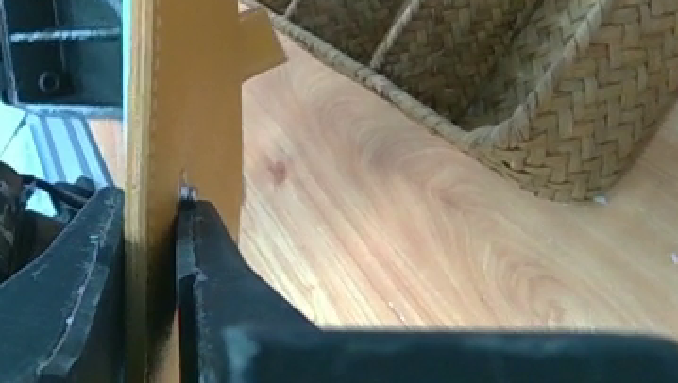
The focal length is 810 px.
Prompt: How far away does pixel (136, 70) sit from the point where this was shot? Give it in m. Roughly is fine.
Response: 0.12 meters

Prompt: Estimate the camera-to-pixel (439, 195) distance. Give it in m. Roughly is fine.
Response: 0.39 meters

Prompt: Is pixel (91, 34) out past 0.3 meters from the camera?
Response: No

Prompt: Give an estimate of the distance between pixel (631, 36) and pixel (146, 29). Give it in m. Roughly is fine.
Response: 0.22 meters

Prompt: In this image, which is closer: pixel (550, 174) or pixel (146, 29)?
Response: Pixel (146, 29)

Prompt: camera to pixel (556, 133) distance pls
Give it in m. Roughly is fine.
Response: 0.30 meters

